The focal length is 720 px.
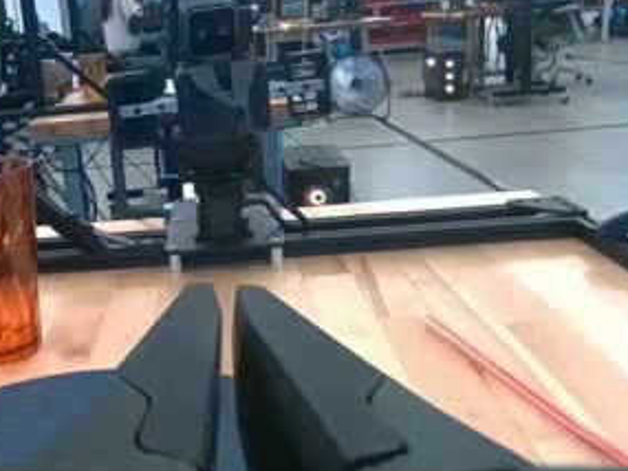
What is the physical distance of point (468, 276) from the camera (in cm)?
72.4

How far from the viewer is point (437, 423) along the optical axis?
0.07m

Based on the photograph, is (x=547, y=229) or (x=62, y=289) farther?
(x=547, y=229)

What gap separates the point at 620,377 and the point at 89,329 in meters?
0.41

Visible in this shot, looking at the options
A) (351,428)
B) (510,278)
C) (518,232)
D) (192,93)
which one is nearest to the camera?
(351,428)

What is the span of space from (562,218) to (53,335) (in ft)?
1.79

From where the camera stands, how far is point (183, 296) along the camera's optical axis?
0.10 metres

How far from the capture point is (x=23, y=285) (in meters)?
0.56

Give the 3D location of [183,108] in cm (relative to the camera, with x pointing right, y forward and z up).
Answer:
(-10.5, 56.4, 10.2)

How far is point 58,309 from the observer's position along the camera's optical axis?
669 millimetres

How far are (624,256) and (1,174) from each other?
576mm

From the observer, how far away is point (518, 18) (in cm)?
532.9

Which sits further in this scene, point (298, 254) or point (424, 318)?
point (298, 254)

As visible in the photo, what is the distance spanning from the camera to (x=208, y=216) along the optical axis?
77.0 centimetres

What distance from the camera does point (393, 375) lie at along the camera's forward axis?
1.766 ft

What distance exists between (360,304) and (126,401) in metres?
0.60

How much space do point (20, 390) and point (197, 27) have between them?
326mm

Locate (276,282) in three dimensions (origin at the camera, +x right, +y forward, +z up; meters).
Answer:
(-0.040, 0.725, -0.047)

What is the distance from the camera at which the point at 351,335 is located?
1.985 ft

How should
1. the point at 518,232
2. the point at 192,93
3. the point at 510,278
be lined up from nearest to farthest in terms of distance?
the point at 192,93
the point at 510,278
the point at 518,232

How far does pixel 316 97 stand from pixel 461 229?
0.26 meters

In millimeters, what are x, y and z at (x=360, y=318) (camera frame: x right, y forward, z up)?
(36, 638, -70)

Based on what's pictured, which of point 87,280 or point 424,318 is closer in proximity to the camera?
point 424,318
